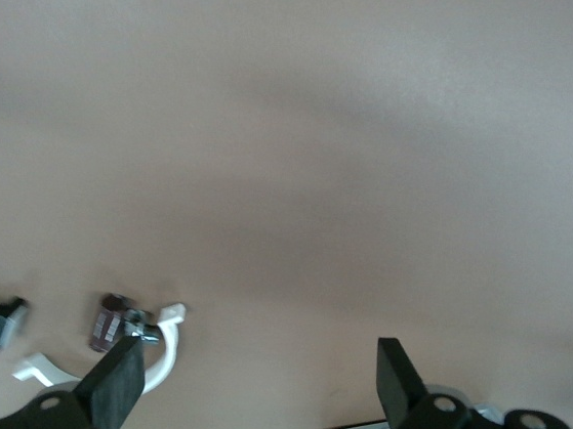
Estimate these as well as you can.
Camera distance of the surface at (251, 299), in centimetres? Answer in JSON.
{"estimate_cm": 47.7}
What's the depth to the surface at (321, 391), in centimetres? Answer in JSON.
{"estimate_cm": 56.9}
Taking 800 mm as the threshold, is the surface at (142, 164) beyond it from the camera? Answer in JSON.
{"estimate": false}
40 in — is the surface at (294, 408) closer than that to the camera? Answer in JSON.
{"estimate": true}
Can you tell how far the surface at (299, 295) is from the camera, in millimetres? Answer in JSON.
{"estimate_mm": 488}
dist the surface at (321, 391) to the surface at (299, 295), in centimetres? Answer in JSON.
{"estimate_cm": 17.7}
